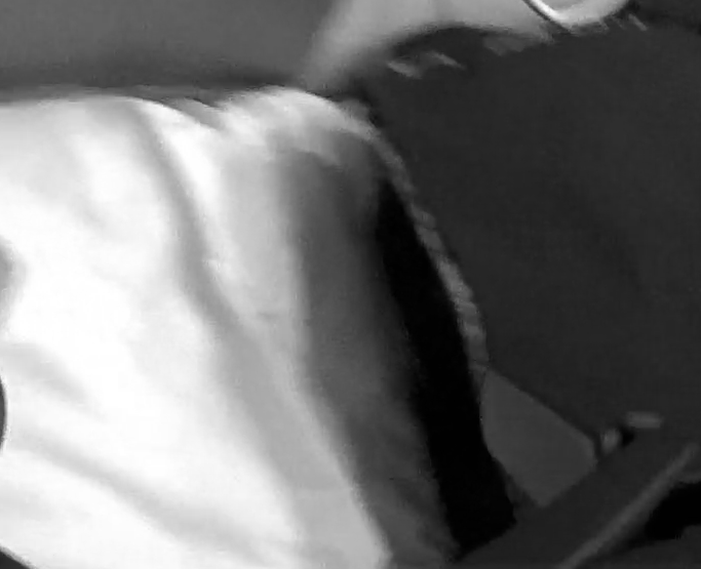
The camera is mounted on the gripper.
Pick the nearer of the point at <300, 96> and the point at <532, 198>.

The point at <532, 198>.

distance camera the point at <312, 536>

Roughly 33.0 centimetres.

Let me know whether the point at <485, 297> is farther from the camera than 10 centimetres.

Yes.

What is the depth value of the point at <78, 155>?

Roughly 36.7 centimetres.

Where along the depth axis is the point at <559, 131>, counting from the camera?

Roughly 34.7 centimetres.

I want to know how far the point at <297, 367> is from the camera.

Roughly 35.4 centimetres.

